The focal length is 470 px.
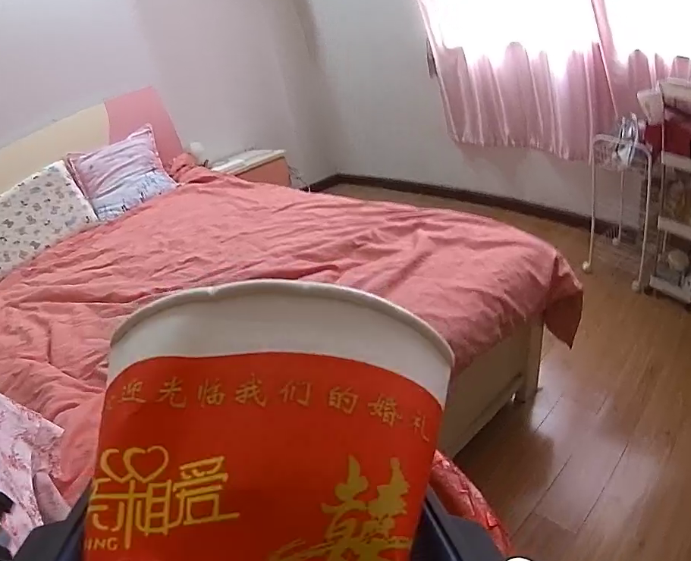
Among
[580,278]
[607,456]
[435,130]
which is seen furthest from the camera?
[435,130]

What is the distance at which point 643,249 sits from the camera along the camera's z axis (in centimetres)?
159.1

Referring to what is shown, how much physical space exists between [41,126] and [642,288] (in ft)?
9.221

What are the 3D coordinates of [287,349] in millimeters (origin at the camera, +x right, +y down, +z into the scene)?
(-12, 15, 99)

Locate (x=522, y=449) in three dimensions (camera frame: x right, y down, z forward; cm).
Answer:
(47.9, 41.4, 109.9)

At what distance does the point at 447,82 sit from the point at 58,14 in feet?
6.667

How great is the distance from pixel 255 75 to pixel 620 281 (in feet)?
7.580

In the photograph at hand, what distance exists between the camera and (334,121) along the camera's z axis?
3055mm

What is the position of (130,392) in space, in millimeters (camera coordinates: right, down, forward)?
(-48, 24, 94)

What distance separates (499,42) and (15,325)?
235.9cm

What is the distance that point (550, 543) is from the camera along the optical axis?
851 mm

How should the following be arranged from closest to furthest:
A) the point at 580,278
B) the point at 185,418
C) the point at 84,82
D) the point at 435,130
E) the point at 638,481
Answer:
the point at 185,418 < the point at 638,481 < the point at 580,278 < the point at 84,82 < the point at 435,130

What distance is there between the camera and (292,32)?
2.811 metres

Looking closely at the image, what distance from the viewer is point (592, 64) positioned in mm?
1671

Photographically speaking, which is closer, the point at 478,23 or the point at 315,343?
the point at 315,343

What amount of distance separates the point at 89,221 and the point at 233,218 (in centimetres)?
83.0

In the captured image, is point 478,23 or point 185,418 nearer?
point 185,418

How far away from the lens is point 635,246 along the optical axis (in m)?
1.821

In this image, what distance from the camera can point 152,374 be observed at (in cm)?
9.6

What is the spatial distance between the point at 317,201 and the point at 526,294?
2.655ft

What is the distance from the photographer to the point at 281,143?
115.61 inches

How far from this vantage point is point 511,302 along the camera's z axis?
914mm

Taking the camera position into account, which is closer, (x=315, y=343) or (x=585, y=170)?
(x=315, y=343)
